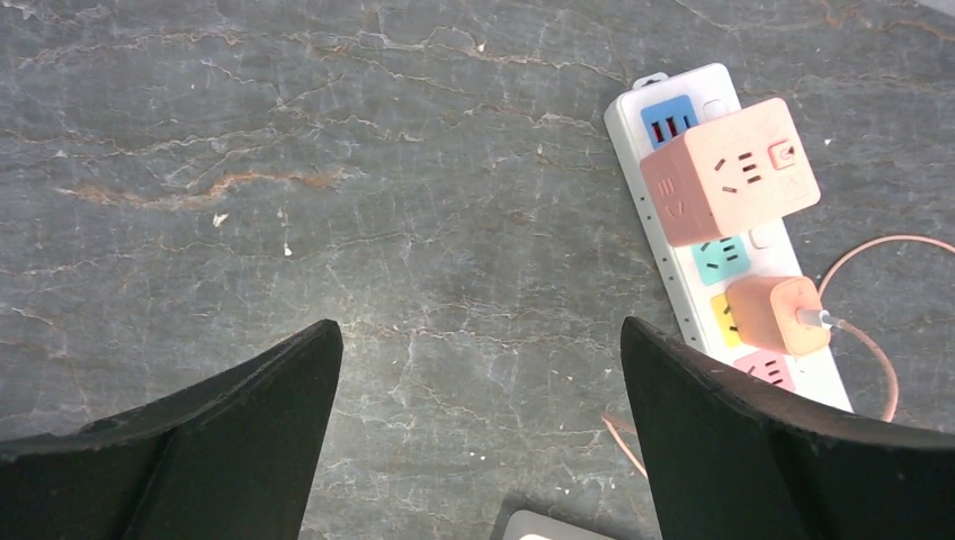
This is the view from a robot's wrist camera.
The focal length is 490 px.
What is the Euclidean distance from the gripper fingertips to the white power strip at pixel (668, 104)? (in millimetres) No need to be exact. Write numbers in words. Two hundred twenty-nine millimetres.
